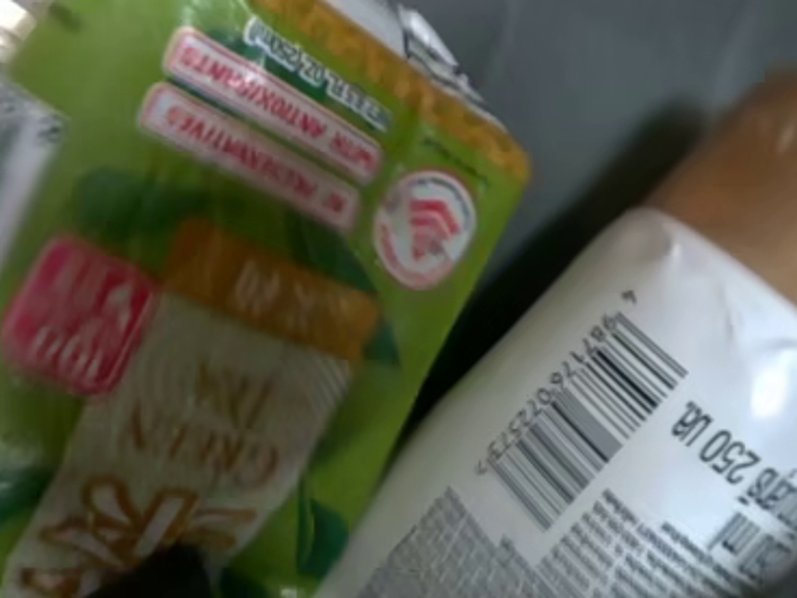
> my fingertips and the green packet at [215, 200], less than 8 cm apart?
Yes.
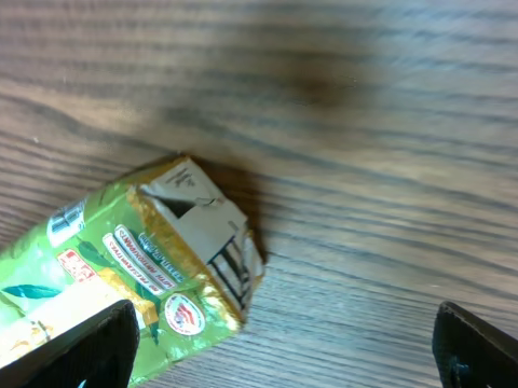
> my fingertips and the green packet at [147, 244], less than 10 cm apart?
Yes.
